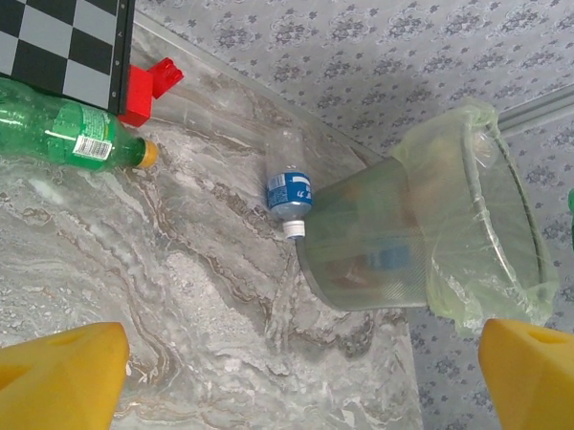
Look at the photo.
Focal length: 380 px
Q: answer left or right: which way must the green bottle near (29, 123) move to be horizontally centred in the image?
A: Right
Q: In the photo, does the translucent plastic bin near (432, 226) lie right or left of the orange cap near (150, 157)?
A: Right
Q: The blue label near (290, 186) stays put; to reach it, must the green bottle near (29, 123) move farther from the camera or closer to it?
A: Farther
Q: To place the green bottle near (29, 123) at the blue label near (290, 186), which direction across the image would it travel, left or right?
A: Right
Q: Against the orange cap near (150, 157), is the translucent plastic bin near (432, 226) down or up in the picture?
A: Down
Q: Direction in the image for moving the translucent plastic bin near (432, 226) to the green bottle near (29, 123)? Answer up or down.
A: Up
